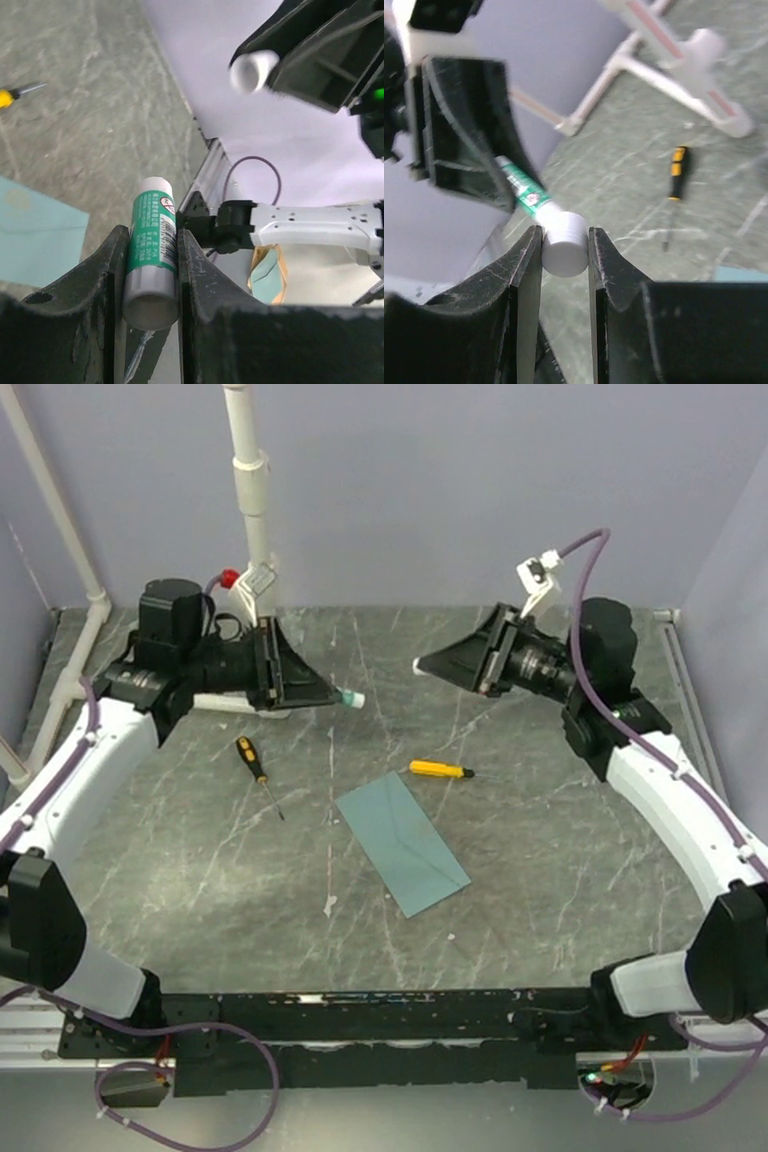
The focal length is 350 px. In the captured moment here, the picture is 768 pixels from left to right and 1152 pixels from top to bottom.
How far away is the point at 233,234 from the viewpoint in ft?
1.966

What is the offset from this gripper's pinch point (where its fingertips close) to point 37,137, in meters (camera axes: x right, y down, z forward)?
(-0.182, -0.088, 0.281)

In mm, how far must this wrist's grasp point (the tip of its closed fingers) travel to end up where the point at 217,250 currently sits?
494

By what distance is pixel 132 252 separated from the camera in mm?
119

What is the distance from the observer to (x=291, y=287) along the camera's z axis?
1.498 m

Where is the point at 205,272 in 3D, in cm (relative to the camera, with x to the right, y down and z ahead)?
(0.3, 2.2, 9.5)

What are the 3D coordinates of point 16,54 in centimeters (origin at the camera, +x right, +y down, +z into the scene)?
(-21.9, -17.1, 41.6)

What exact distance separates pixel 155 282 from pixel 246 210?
512 mm

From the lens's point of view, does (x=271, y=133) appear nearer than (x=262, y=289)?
Yes

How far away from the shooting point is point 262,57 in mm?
181

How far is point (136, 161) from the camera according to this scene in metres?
0.594

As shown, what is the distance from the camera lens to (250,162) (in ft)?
2.959

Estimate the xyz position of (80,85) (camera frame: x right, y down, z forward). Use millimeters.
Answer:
(-165, -159, 505)

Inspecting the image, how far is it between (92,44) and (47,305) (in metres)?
0.549

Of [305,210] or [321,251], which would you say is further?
[321,251]

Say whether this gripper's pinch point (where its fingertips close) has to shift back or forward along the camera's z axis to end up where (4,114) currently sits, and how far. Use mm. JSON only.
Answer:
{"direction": "forward", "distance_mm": 244}

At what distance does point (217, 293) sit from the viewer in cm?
8.0

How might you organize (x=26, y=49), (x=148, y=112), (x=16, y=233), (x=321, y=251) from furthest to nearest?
(x=321, y=251) > (x=148, y=112) > (x=26, y=49) > (x=16, y=233)

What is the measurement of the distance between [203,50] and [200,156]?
0.230 m

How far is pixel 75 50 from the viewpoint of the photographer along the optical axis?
504 mm

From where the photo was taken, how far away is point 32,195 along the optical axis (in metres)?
0.407

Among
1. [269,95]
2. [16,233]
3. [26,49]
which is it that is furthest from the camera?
[269,95]

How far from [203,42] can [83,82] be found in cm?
32.9

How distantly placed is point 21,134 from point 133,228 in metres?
0.342

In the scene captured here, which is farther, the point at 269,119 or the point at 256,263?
the point at 256,263

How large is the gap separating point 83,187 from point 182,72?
42.7 centimetres

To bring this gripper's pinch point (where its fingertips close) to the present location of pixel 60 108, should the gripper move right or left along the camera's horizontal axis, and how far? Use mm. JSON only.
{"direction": "left", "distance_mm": 167}
